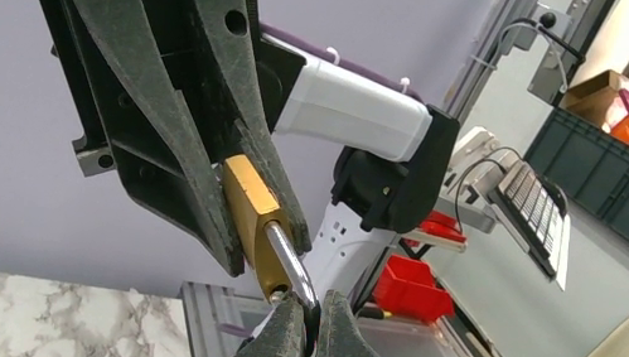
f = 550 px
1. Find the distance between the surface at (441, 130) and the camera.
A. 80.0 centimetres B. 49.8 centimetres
B.
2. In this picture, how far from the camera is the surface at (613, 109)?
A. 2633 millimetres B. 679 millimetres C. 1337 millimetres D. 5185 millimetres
A.
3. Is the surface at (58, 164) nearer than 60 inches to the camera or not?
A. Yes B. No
A.
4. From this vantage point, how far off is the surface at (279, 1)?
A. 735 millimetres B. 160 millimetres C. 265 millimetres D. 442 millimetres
A.
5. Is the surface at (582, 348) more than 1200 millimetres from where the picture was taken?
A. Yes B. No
A.
